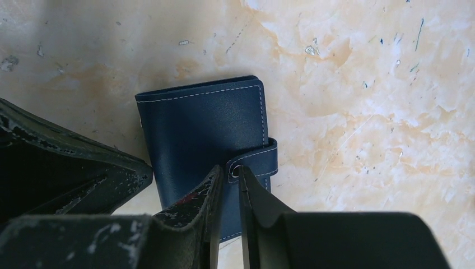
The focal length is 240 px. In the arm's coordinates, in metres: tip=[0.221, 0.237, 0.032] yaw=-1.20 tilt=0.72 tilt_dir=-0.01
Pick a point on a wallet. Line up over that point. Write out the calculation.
Wallet: pixel (203, 119)
Spot straight below the gripper: (231, 169)
Error right in the image ≈ -0.017 m
Error up in the image ≈ 0.031 m
Image right, in the arm's axes = (cos(yaw), sin(yaw)) = (cos(-1.20), sin(-1.20)) = (0.362, -0.932)
Image up, in the arm's axes = (-sin(yaw), cos(yaw)) = (0.932, 0.362)
Move = error right * image right + error up * image up = -0.017 * (0.362, -0.932) + 0.031 * (0.932, 0.362) = (0.023, 0.027) m
Goal = tip + move = (0.221, 0.237) + (0.023, 0.027) = (0.244, 0.264) m
Distance to move = sqrt(0.023^2 + 0.027^2) = 0.035 m
Already lined up (within 0.02 m)? 0.035 >= 0.02, so no
